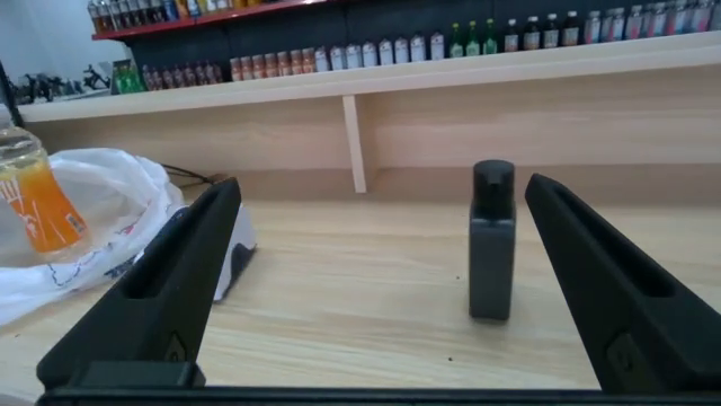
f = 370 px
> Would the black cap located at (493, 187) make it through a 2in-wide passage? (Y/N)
Y
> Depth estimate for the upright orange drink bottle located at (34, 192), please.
roughly 19.5in
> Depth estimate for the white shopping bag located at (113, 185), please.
roughly 23.7in
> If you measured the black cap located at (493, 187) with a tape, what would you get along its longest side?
roughly 1.7in
